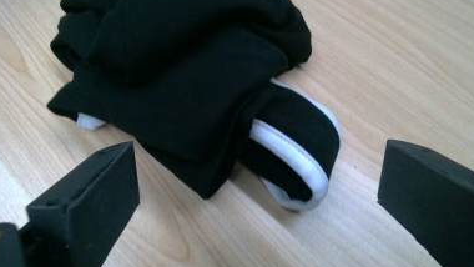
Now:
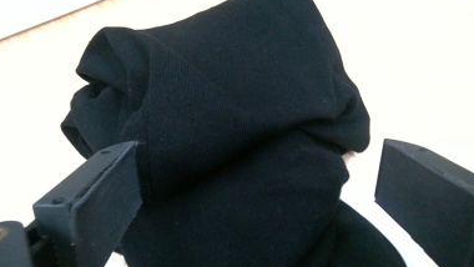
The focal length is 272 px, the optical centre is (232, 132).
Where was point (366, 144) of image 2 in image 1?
[308, 53]
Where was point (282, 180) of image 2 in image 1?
[229, 50]
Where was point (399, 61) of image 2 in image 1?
[342, 3]
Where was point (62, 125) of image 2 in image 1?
[52, 45]
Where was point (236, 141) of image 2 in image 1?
[191, 21]
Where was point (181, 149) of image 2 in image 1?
[149, 27]
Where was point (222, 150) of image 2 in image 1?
[181, 28]
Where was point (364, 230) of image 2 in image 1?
[300, 99]
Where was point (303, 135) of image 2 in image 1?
[247, 26]
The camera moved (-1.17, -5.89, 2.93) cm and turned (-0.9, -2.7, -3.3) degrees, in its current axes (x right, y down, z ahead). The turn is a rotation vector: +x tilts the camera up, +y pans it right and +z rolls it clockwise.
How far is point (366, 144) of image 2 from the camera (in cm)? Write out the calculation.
Match in image 1: (308, 53)
Lens distortion: small
Without the rotation = (308, 53) rotated by (0.9, 2.7, 3.3) degrees = (327, 52)
Disparity in y = 52 − 144 = -92 px
Pixels from centre = 52 − 132 = -80 px
Depth = (focal length × move down − pixels from centre × move ahead) ÷ disparity = (272 × (-5.89) − (-80) × 2.93) ÷ (-92) = (-1602.08 − (-234.4)) ÷ (-92) = -1367.68 ÷ (-92) = 14.9 cm
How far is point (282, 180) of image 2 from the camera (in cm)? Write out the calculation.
Match in image 1: (229, 50)
Lens distortion: small
Without the rotation = (229, 50) rotated by (0.9, 2.7, 3.3) degrees = (247, 46)
Disparity in y = 46 − 180 = -134 px
Pixels from centre = 46 − 132 = -86 px
Depth = (focal length × move down − pixels from centre × move ahead) ÷ disparity = (272 × (-5.89) − (-86) × 2.93) ÷ (-134) = (-1602.08 − (-251.98)) ÷ (-134) = -1350.1 ÷ (-134) = 10.1 cm
